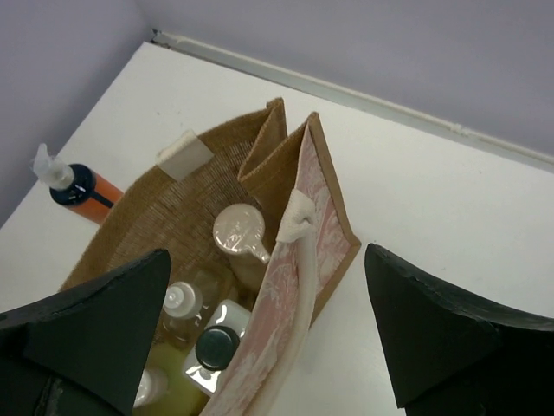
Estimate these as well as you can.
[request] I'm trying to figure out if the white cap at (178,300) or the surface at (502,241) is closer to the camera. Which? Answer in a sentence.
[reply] In the depth comparison of the white cap at (178,300) and the surface at (502,241), the closer one is the white cap at (178,300).
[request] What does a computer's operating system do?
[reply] It manages the computer's hardware and lets other programs run.
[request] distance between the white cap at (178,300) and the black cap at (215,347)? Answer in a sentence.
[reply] The vector from the white cap at (178,300) to the black cap at (215,347) has a length of 1.9in.
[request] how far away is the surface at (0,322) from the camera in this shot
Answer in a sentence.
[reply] The scene depth at the surface at (0,322) is 2.8in.
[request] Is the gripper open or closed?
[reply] The gripper is open.
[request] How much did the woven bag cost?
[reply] Can't tell from the photo.
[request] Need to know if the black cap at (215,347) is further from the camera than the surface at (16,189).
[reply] No
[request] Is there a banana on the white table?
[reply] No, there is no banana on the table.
